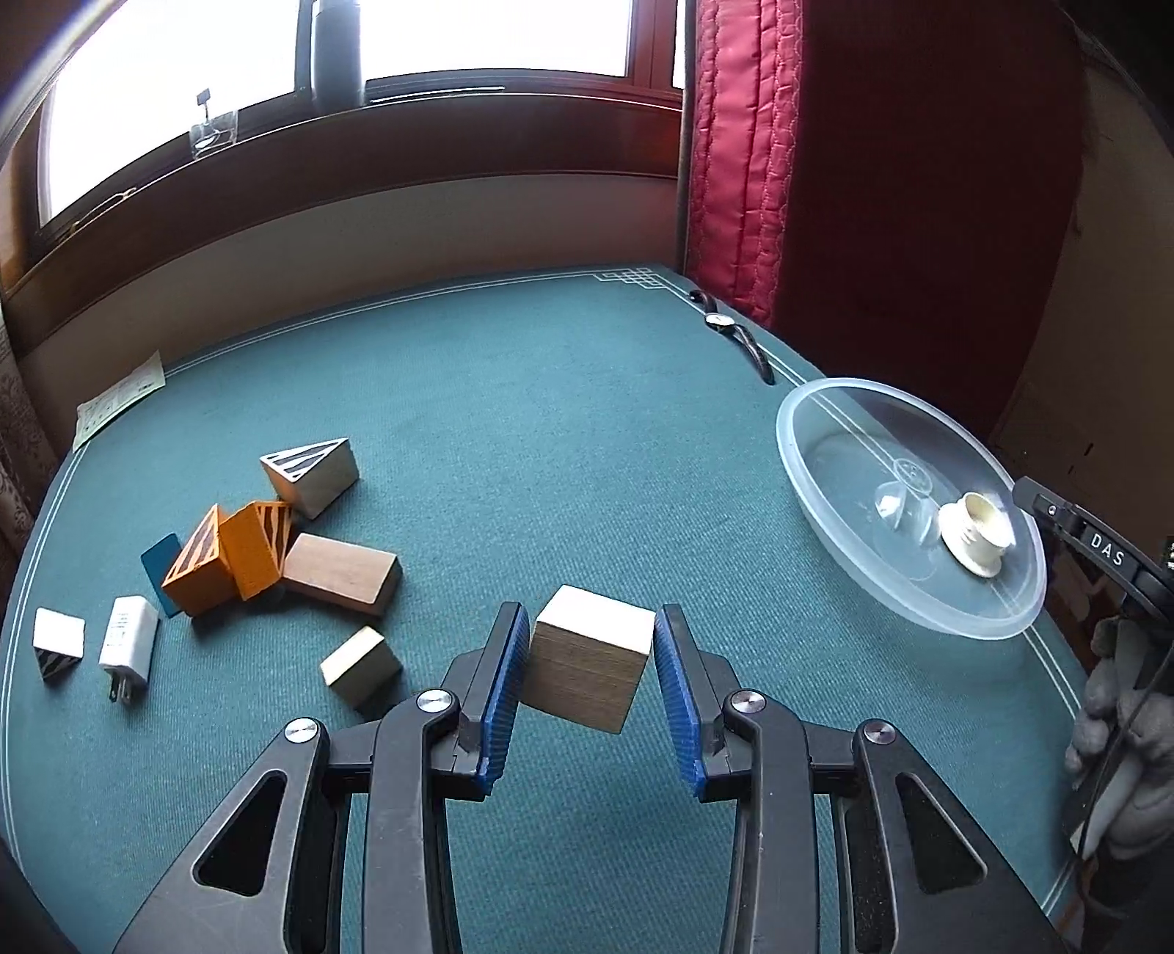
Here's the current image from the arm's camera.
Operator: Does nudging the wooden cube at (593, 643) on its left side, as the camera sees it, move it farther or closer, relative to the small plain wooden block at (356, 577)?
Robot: Farther.
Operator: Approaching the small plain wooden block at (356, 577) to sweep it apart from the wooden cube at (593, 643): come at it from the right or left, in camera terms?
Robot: Right.
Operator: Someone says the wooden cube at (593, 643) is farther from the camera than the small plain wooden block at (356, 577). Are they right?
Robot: No.
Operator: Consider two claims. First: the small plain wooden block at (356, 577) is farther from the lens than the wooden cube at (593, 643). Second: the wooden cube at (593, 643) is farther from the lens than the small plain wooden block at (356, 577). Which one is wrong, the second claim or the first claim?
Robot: The second claim.
